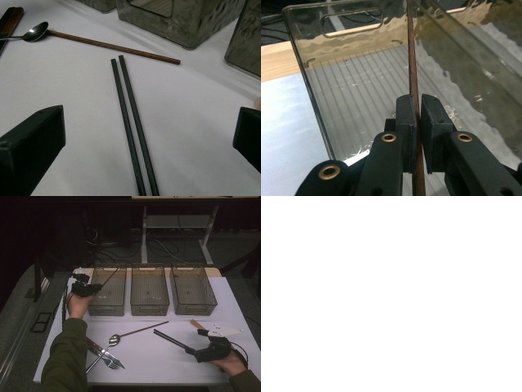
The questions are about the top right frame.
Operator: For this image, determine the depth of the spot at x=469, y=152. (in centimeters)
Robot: 6.0 cm
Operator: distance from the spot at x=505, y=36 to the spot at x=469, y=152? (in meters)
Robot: 0.351 m
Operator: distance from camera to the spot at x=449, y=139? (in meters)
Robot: 0.069 m
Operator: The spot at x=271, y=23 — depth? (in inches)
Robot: 49.0 in
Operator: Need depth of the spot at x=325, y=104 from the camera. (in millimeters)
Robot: 211 mm
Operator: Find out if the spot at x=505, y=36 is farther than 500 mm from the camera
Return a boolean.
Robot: false
